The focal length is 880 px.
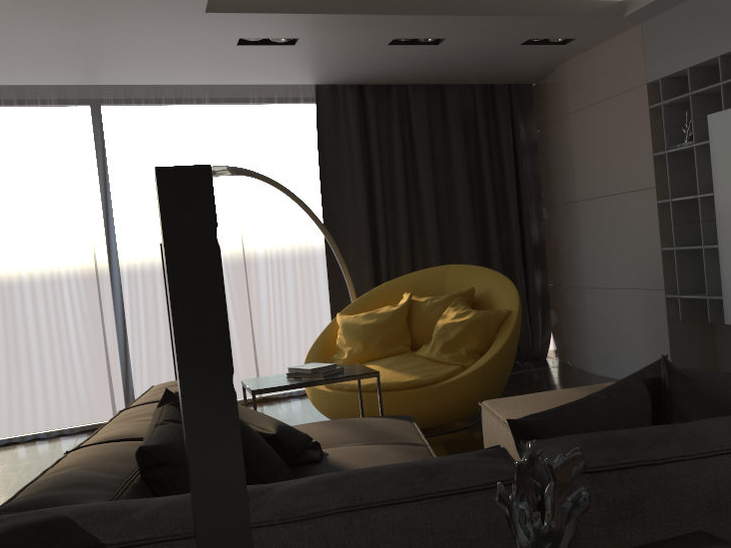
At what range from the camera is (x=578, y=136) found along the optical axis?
22.0ft

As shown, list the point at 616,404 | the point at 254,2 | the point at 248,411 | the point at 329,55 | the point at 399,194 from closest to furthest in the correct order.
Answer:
the point at 616,404 → the point at 248,411 → the point at 254,2 → the point at 329,55 → the point at 399,194

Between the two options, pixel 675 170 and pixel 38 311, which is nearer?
pixel 675 170

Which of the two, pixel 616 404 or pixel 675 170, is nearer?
pixel 616 404

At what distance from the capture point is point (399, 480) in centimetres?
170

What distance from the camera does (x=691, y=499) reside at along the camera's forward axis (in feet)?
5.45

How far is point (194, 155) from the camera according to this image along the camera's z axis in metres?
7.27

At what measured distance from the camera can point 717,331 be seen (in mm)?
5798

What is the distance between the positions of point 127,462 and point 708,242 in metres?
4.06

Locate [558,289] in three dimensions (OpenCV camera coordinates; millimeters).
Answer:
(1701, 141, 7620)

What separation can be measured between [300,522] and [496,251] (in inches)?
246

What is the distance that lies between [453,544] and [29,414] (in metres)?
5.88

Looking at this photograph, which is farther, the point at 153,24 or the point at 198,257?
the point at 153,24

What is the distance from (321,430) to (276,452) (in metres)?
0.87

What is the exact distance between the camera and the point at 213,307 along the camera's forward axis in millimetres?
1252

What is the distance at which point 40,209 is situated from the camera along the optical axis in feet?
22.7

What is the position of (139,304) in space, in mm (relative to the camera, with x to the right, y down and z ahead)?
(-1712, 240, 7121)

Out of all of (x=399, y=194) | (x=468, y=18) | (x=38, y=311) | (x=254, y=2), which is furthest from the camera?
(x=399, y=194)

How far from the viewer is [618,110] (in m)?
6.09

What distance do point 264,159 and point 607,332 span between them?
3.15 metres

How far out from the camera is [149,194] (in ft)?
23.4

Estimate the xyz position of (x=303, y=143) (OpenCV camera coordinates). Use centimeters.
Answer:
(-51, -110, 760)

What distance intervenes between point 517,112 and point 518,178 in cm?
58
